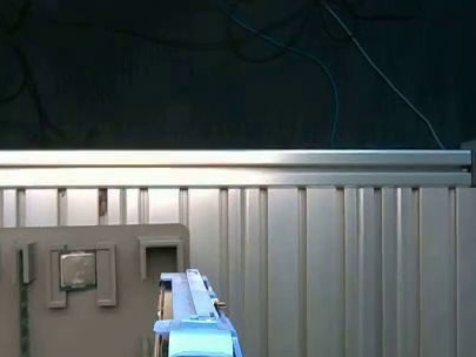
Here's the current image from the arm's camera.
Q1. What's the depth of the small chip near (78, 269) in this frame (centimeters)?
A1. 43.9

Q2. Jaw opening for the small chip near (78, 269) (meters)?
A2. 0.034

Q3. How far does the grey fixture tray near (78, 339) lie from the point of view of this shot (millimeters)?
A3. 445

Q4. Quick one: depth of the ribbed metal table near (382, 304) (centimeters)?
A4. 47.2

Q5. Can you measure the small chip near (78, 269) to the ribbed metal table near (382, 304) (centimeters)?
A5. 30.8

